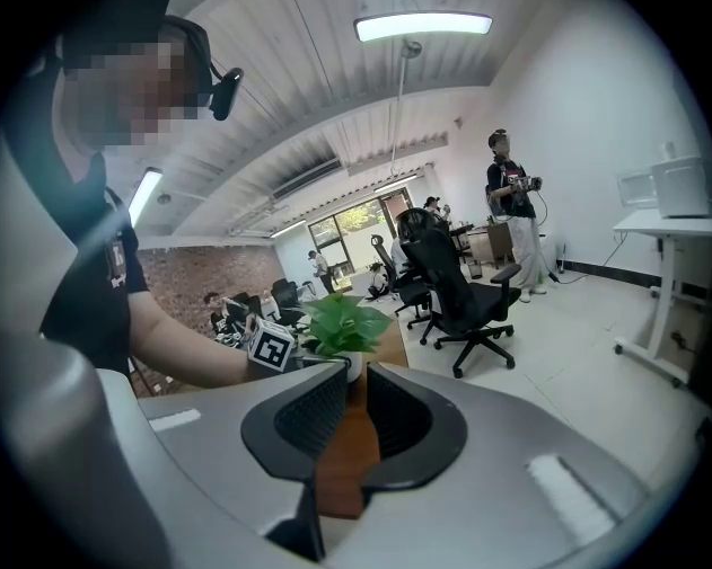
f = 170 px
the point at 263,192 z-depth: 2938 millimeters
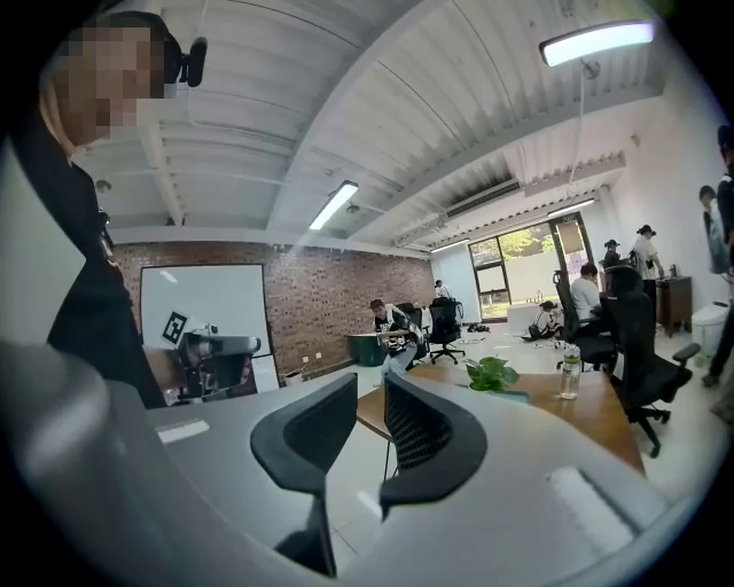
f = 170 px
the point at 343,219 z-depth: 3310 millimeters
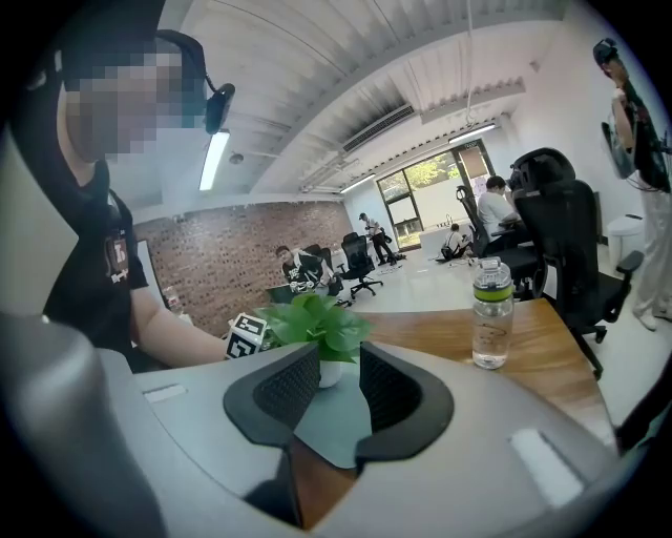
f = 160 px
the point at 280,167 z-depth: 2860 millimeters
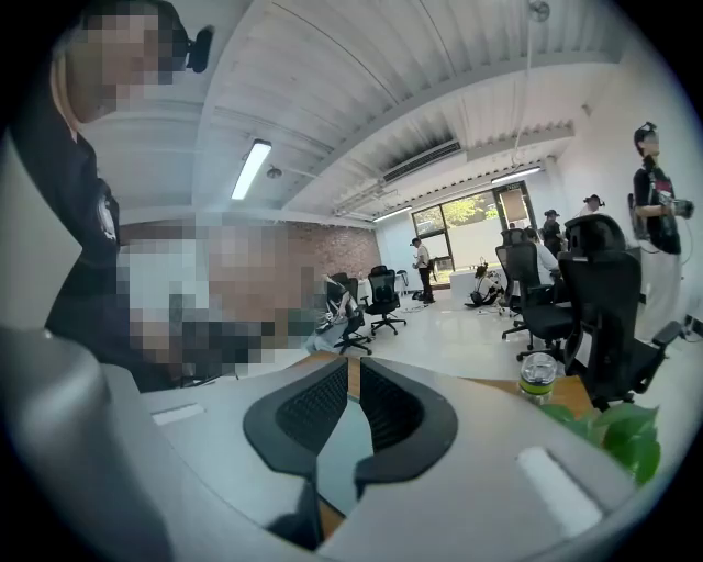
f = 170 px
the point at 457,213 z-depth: 4224 millimeters
